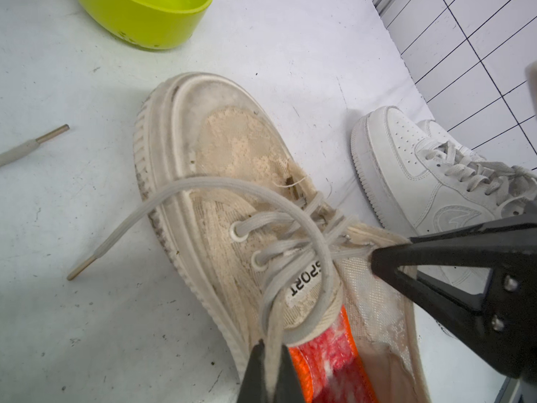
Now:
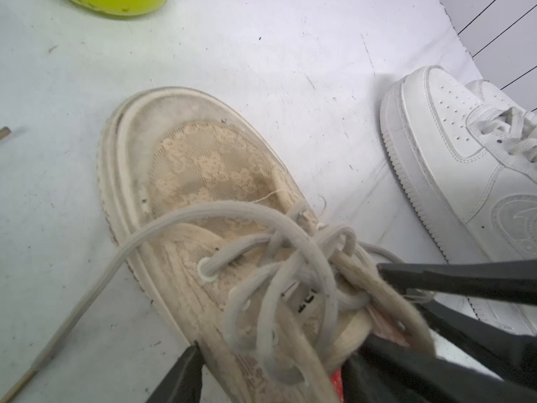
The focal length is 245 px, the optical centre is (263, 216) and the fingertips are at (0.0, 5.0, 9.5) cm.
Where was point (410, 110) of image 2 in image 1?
[373, 138]
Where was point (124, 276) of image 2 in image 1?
[148, 246]
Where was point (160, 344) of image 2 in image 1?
[175, 302]
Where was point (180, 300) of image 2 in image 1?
[209, 251]
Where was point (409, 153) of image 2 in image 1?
[373, 172]
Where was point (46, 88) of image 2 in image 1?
[91, 99]
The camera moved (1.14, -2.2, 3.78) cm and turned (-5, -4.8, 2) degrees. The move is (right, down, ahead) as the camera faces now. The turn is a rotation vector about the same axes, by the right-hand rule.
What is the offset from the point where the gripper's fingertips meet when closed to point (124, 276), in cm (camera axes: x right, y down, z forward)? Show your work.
Same point in image 1: (148, 246)
Lens distortion: small
With the camera's turn undone = (148, 246) rotated by (5, 4.8, -2) degrees = (174, 227)
Parallax in x = 174 − 124 = 50 px
Pixels from centre = 174 − 263 = -89 px
Depth = (focal length × move right − pixels from centre × move ahead) ÷ parallax = (245 × 1.14 − (-89) × 3.78) ÷ 50 = (279.3 − (-336.42)) ÷ 50 = 615.72 ÷ 50 = 12.3 cm
Right of the camera ≈ -7.0 cm
Down from the camera ≈ 2.8 cm
Offset = (right, down, depth) − fingertips = (-7.0, 2.8, 12.3) − (0.0, 5.0, 9.5) = (-7.0, -2.2, 2.8) cm
Would the fingertips close on that exact spot? no
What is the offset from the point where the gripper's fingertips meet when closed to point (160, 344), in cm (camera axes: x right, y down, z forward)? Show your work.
Same point in image 1: (175, 302)
Lens distortion: small
With the camera's turn undone = (175, 302) rotated by (5, 4.8, -2) degrees = (202, 279)
Parallax in y = 279 − 344 = -65 px
Pixels from centre = 279 − 216 = 63 px
Depth = (focal length × move down − pixels from centre × move ahead) ÷ parallax = (245 × (-2.2) − 63 × 3.78) ÷ (-65) = (-539 − 238.14) ÷ (-65) = -777.14 ÷ (-65) = 12.0 cm
Right of the camera ≈ -5.1 cm
Down from the camera ≈ 5.9 cm
Offset = (right, down, depth) − fingertips = (-5.1, 5.9, 12.0) − (0.0, 5.0, 9.5) = (-5.1, 0.9, 2.5) cm
Would the fingertips close on that exact spot? no
